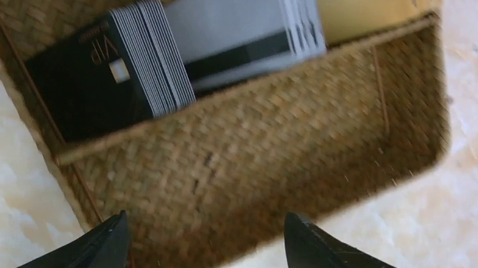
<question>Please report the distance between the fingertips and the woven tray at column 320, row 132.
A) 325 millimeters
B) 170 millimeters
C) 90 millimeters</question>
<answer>B)</answer>
